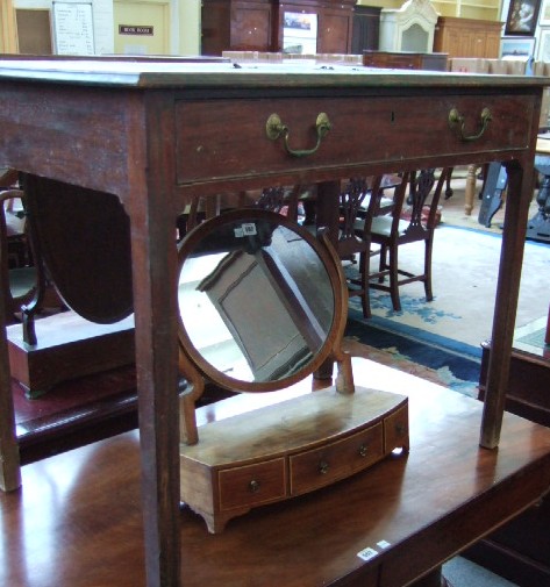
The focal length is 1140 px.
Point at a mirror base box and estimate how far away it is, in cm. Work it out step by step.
Pixel: (287, 450)
Endpoints: (180, 492), (406, 408)
Apparent span = sqrt((406 - 180)^2 + (492 - 408)^2) = 241 px
True span: about 42.0 cm
Distance = focal length * true span / apparent span = 1140 * 42.0 / 241 = 198.7 cm
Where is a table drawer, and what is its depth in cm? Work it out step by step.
Pixel: (347, 136)
Endpoints: (176, 147), (531, 115)
Apparent span = sqrt((531 - 176)^2 + (147 - 115)^2) = 356 px
True span: about 54.6 cm
Distance = focal length * true span / apparent span = 1140 * 54.6 / 356 = 174.8 cm
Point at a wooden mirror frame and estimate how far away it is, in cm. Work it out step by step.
Pixel: (236, 385)
Endpoints: (183, 441), (322, 231)
Apparent span = sqrt((322 - 183)^2 + (441 - 231)^2) = 252 px
True span: about 45.9 cm
Distance = focal length * true span / apparent span = 1140 * 45.9 / 252 = 207.6 cm
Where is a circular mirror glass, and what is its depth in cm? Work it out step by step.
Pixel: (255, 300)
Endpoints: (238, 212), (271, 388)
Apparent span = sqrt((271 - 238)^2 + (388 - 212)^2) = 179 px
True span: about 34.5 cm
Distance = focal length * true span / apparent span = 1140 * 34.5 / 179 = 219.7 cm
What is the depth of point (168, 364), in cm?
163.4
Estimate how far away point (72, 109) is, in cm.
162.3
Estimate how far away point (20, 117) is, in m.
1.716
